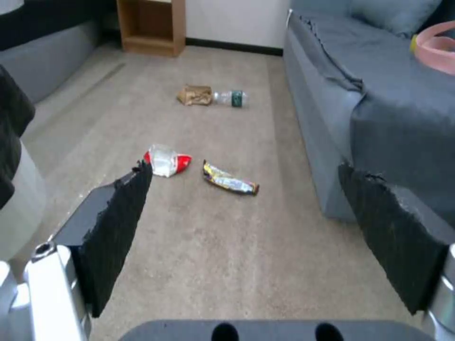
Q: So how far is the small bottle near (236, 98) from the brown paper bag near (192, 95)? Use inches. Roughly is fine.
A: 9
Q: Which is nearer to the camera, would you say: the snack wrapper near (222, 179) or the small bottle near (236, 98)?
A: snack wrapper
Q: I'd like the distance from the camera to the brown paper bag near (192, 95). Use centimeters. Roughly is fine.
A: 117
